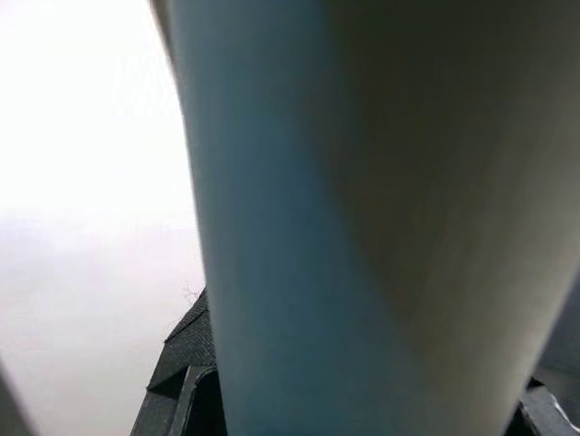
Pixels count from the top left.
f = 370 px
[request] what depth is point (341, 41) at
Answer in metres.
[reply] around 0.037m
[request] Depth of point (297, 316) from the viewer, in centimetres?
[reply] around 5.1cm
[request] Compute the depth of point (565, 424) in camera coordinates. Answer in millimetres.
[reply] around 61mm
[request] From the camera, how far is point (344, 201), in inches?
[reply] around 1.7in
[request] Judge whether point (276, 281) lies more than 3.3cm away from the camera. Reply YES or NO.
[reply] YES
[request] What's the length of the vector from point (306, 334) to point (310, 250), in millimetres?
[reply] around 13mm
